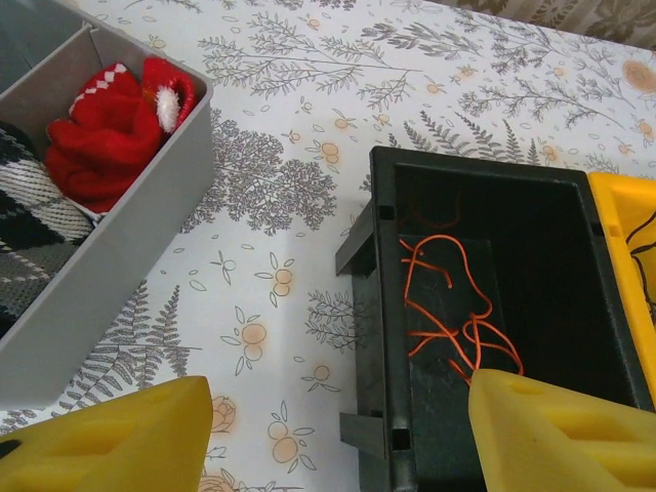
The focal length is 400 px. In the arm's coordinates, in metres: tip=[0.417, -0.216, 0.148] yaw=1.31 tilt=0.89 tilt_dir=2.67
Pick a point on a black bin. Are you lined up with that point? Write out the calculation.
Black bin: at (525, 220)
Going straight down, the gripper lands at: (277, 408)
Gap right in the image ~ 0.139 m
Gap up in the image ~ 0.101 m
Image right, in the arm's axes = (cos(yaw), sin(yaw)) = (cos(1.31), sin(1.31)) = (0.258, 0.966)
Image up, in the arm's axes = (-sin(yaw), cos(yaw)) = (-0.966, 0.258)
Move = gap right * image right + gap up * image up = 0.139 * (0.258, 0.966) + 0.101 * (-0.966, 0.258) = (-0.062, 0.160) m
Goal = tip + move = (0.417, -0.216) + (-0.062, 0.160) = (0.355, -0.056) m
Length of the move = sqrt((-0.062)**2 + 0.160**2) = 0.172 m
Lined up (within 0.02 m)? 0.172 >= 0.02, so no
